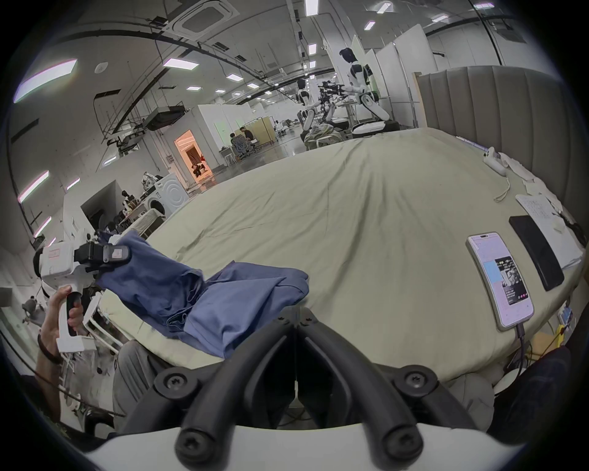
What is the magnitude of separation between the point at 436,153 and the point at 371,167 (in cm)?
27.4

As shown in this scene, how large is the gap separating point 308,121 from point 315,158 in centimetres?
336.3

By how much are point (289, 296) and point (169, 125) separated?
8.56m

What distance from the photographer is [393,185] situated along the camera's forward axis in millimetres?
368

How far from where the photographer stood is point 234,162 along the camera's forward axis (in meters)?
6.21

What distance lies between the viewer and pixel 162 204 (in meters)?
2.28

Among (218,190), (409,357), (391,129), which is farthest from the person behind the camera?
(391,129)

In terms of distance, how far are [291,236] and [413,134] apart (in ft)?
2.97

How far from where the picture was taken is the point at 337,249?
0.916 ft

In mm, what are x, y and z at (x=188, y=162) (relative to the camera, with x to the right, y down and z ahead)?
(-4478, -3101, 6123)

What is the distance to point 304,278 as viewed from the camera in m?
0.24

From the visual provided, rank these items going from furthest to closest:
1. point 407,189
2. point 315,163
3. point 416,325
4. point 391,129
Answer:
point 391,129 > point 315,163 > point 407,189 > point 416,325

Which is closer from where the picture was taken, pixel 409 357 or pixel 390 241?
pixel 409 357

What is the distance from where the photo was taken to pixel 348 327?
175 mm

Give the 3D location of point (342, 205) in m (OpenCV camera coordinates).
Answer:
(0.107, -0.066, 0.373)

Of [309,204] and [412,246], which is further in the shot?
[309,204]

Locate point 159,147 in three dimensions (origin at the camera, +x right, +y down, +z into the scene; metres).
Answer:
(-5.629, -3.667, 5.211)

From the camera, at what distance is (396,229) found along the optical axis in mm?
262

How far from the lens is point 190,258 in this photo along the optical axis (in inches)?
17.17

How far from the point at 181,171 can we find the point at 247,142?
3223 millimetres

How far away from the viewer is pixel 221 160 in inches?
244.52

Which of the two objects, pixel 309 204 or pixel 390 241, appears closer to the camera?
pixel 390 241

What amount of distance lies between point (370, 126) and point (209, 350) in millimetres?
2701
